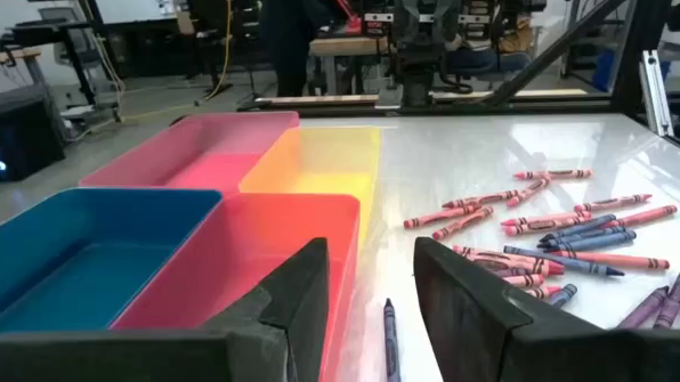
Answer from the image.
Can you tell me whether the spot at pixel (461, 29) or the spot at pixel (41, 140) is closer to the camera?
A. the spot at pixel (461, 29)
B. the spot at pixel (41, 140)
A.

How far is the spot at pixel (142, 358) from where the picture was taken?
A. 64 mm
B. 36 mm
B.

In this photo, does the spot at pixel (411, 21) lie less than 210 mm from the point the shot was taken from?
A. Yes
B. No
B.

